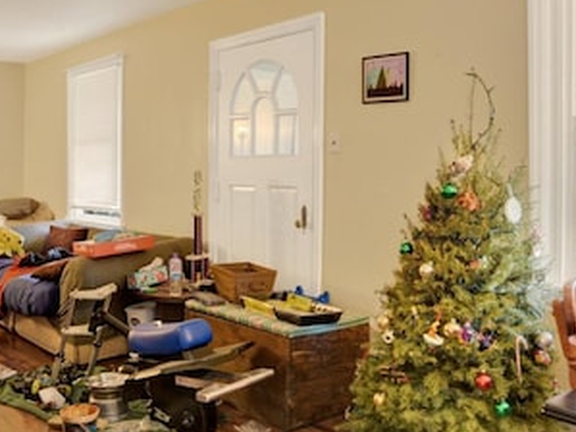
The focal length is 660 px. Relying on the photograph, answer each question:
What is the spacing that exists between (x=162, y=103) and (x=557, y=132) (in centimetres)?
313

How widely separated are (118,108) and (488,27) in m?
3.59

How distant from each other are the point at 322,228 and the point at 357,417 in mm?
1323

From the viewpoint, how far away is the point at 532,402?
2.63 metres

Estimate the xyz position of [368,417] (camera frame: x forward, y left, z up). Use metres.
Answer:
(2.78, -0.32, -0.81)

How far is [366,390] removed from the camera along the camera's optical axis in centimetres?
275

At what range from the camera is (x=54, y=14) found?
5019 mm

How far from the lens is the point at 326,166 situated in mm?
3883

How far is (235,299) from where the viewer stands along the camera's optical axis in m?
3.82

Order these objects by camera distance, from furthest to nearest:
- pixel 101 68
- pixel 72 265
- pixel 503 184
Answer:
pixel 101 68
pixel 72 265
pixel 503 184

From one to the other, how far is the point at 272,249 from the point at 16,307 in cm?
182

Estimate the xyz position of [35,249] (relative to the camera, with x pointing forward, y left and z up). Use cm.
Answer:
(578, 229, -30)

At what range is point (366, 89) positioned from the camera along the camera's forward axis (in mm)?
3624

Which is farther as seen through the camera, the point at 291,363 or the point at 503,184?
the point at 291,363

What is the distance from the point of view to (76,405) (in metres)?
3.12

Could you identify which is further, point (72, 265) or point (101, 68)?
point (101, 68)

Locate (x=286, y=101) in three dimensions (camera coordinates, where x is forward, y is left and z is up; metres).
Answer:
(4.15, 0.02, 0.73)

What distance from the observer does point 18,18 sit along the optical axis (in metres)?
5.13

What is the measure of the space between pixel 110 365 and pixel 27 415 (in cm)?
84

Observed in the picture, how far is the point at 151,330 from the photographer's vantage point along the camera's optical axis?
322 cm

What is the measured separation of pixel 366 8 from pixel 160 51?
2113 mm

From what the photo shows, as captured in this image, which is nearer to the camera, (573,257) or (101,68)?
(573,257)

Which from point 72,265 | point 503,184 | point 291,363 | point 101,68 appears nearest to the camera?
point 503,184
